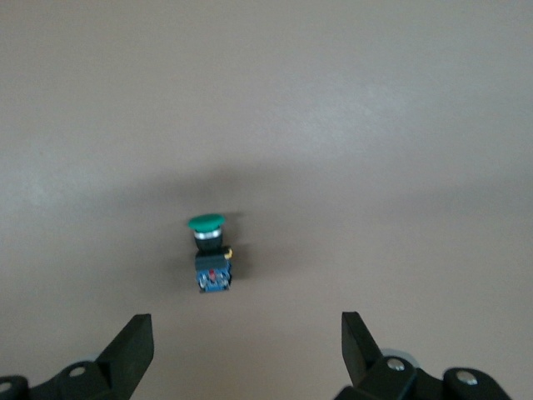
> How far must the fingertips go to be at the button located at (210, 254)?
185 millimetres
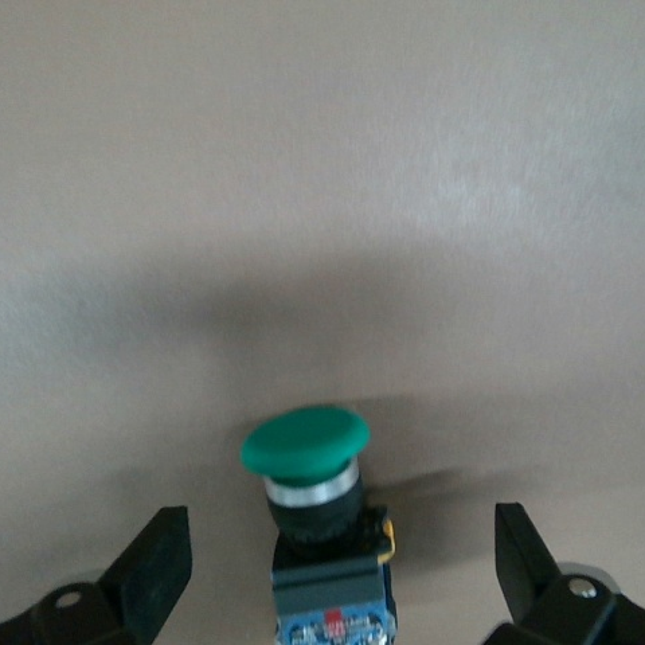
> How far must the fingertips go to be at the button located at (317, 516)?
10 millimetres
